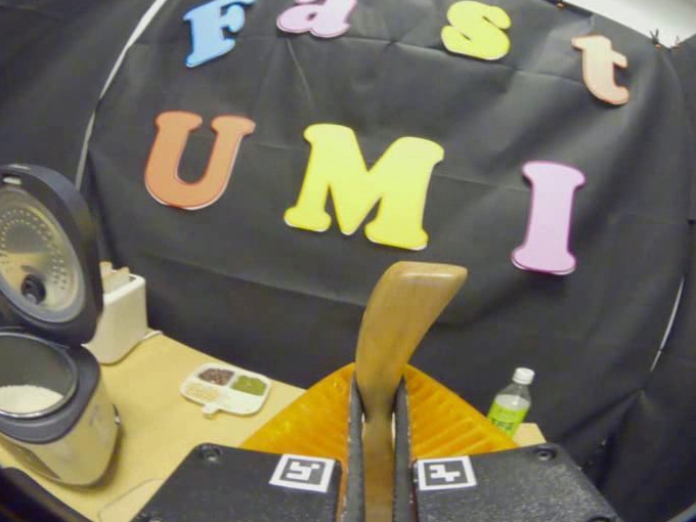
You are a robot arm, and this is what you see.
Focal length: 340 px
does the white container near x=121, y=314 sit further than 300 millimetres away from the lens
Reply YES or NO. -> YES.
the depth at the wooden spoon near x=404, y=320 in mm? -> 108 millimetres.
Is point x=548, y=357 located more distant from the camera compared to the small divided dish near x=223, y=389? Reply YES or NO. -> YES.
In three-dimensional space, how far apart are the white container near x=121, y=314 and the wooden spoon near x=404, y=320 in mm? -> 679 millimetres.
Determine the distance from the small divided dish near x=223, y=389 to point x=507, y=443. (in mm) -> 620 millimetres.
